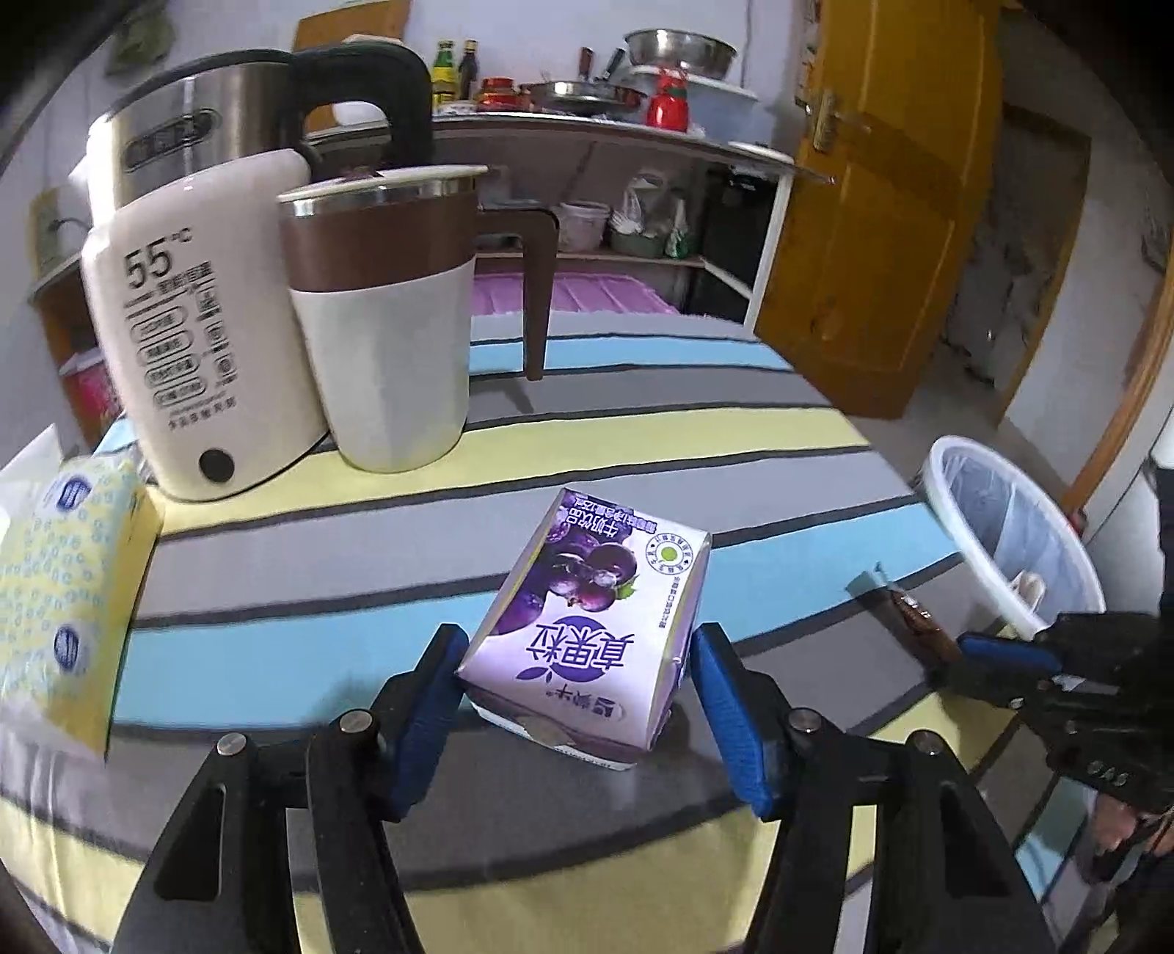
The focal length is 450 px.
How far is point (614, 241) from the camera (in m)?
1.01
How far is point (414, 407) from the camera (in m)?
0.19
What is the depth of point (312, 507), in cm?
18.7
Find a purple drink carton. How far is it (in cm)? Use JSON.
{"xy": [577, 657], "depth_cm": 10.9}
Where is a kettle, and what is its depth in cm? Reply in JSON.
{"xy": [238, 343], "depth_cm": 14.6}
